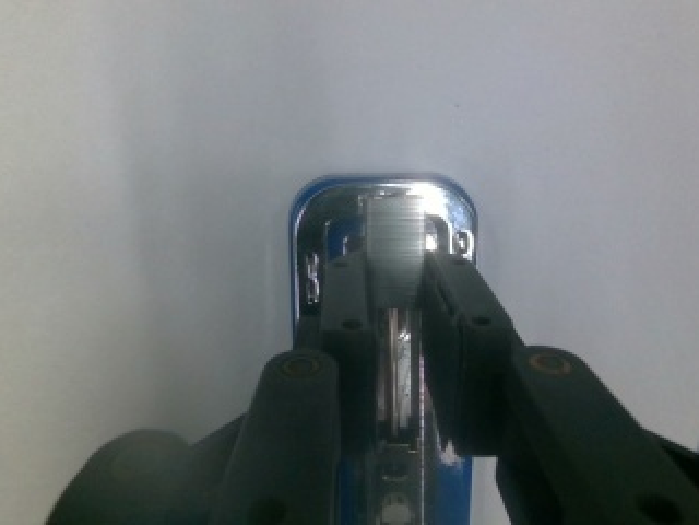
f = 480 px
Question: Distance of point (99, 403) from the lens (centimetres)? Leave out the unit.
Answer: 15.4

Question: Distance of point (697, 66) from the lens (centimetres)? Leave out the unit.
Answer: 14.5

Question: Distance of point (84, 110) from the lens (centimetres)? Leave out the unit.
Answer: 14.9

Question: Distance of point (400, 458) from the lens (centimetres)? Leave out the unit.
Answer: 10.2

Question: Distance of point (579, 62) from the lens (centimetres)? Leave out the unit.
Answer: 14.5

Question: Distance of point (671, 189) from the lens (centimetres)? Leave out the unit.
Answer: 14.7

